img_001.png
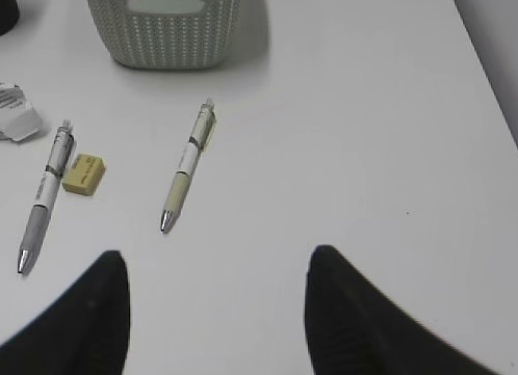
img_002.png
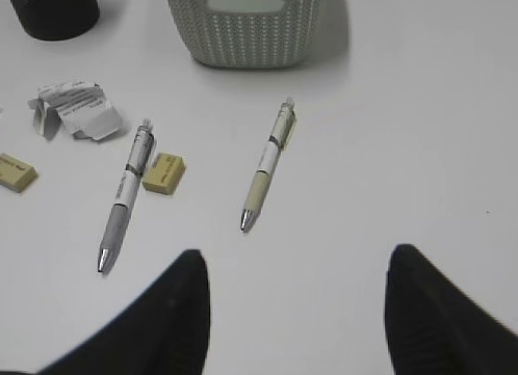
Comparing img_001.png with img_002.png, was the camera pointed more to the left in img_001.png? no
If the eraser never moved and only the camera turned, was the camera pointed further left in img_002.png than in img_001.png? yes
